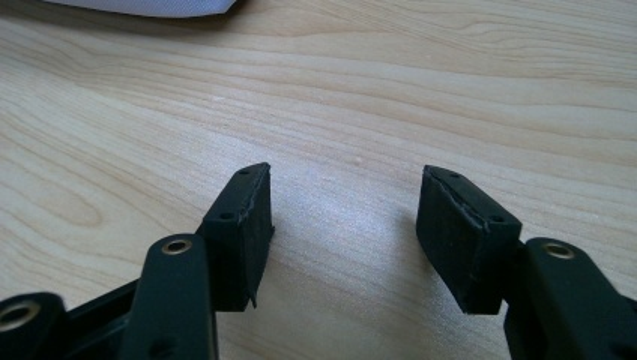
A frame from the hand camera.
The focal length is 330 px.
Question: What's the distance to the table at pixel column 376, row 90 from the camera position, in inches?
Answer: 5.5

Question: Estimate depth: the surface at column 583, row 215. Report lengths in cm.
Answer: 11.1

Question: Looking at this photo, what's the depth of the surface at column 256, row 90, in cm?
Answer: 13.8

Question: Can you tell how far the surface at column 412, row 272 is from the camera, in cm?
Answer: 10.1

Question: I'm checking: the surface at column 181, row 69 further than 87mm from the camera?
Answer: Yes.

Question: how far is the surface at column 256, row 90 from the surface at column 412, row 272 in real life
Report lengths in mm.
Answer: 94

